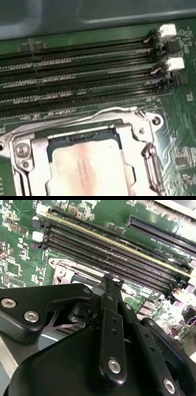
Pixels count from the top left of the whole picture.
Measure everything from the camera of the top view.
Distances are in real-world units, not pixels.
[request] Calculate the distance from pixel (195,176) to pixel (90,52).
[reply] 9.7 cm or so.
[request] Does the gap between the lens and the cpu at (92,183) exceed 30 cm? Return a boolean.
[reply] false
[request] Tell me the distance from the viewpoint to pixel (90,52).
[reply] Roughly 20.1 cm.
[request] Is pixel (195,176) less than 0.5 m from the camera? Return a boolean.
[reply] true
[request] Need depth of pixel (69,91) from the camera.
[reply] It's roughly 19.6 cm from the lens.
